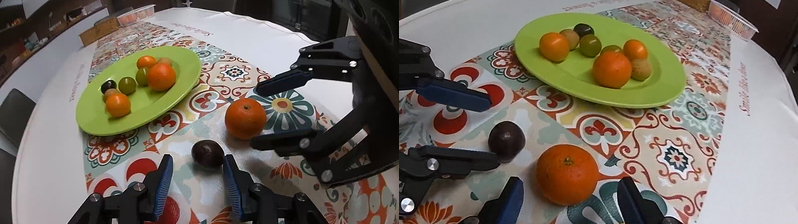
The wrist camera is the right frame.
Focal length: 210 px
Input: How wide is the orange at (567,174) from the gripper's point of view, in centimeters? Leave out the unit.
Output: 3.9
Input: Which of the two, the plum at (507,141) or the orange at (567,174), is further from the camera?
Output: plum
